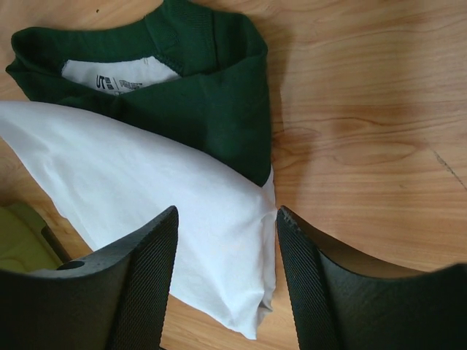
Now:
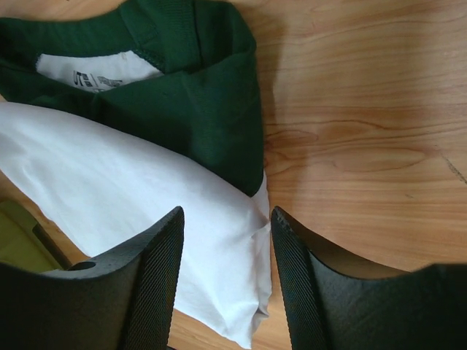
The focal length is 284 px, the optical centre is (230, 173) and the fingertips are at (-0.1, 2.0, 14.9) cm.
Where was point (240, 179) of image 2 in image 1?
[250, 170]
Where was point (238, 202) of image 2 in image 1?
[249, 190]
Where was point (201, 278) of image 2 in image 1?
[208, 270]
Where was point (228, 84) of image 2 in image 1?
[242, 83]
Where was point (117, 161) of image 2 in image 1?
[137, 155]
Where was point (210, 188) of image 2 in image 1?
[223, 179]
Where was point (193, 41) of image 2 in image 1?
[211, 47]
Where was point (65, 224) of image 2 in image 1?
[79, 221]
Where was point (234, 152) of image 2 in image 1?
[245, 146]
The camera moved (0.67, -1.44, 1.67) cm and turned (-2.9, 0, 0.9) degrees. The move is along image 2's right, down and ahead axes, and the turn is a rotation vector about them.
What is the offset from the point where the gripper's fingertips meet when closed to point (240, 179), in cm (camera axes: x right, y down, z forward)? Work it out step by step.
In image 1: (250, 170)
Lens distortion: small
With the camera's turn undone = (250, 170) rotated by (2.9, 0, -0.9) degrees = (250, 155)
Shift in y = 155 - 179 = -24 px
Pixels from centre = 155 - 173 = -18 px
Depth = (focal length * move down - pixels from centre * move ahead) / shift = (284 * (-1.44) - (-18) * 1.67) / (-24) = (-408.96 - (-30.06)) / (-24) = -378.9 / (-24) = 15.8 cm
Right of the camera = (x - centre x) * depth / focal length = (240 - 230) * 15.8 / 284 = 0.6 cm
Down from the camera = (y - centre y) * depth / focal length = (179 - 173) * 15.8 / 284 = 0.3 cm
Offset = (right, down, depth) - fingertips = (0.6, 0.3, 15.8) - (-0.1, 2.0, 14.9) = (0.7, -1.7, 0.9) cm
Between the fingers? no
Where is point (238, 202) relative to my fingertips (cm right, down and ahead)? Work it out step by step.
In image 1: (249, 190)
Lens distortion: small
With the camera's turn undone = (249, 190) rotated by (2.9, 0, -0.9) degrees = (249, 175)
Shift in y = 175 - 202 = -27 px
Pixels from centre = 175 - 173 = 2 px
Depth = (focal length * move down - pixels from centre * move ahead) / shift = (284 * (-1.44) - 2 * 1.67) / (-27) = (-408.96 - 3.34) / (-27) = -412.3 / (-27) = 15.3 cm
Right of the camera = (x - centre x) * depth / focal length = (238 - 230) * 15.3 / 284 = 0.4 cm
Down from the camera = (y - centre y) * depth / focal length = (202 - 173) * 15.3 / 284 = 1.6 cm
Offset = (right, down, depth) - fingertips = (0.4, 1.6, 15.3) - (-0.1, 2.0, 14.9) = (0.5, -0.4, 0.4) cm
Between the fingers? maybe
